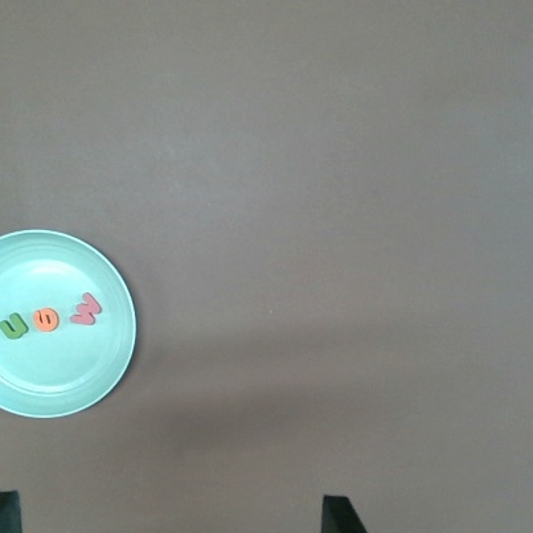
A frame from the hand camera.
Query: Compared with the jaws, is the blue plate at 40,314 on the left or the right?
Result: left
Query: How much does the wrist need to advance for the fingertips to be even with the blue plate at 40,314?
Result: about 0.389 m
